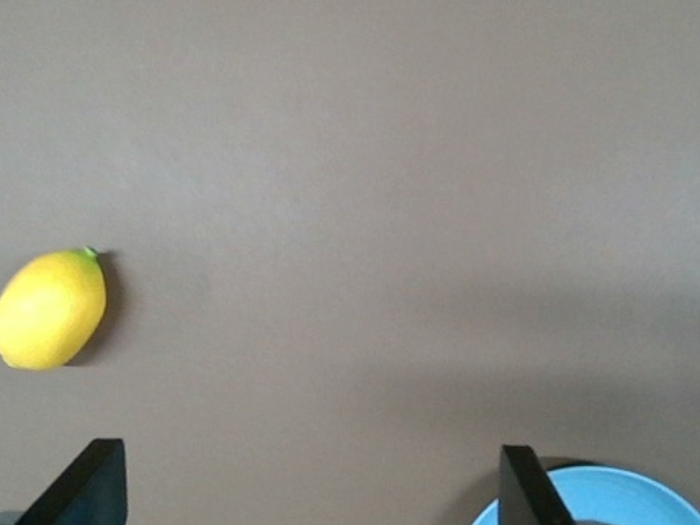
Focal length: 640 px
How far in front of the tool tip does the lemon at 48,311 sit along the gripper's axis, ignoring sideways offset? 246 millimetres
With respect to the gripper, is the lemon at 48,311 located on the left or on the right? left
